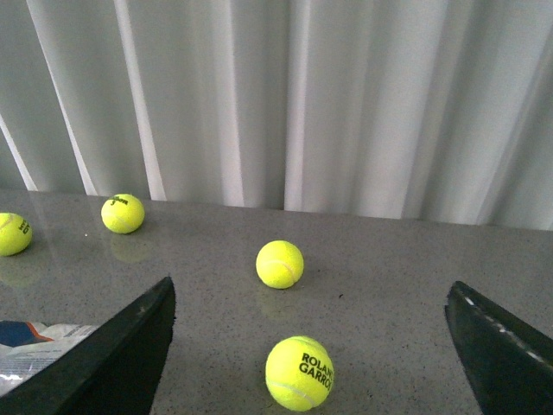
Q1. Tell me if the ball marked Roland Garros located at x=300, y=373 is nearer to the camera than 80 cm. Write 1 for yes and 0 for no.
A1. 1

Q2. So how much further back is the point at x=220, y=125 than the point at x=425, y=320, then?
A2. around 18.4 cm

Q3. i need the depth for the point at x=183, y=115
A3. around 64.1 cm

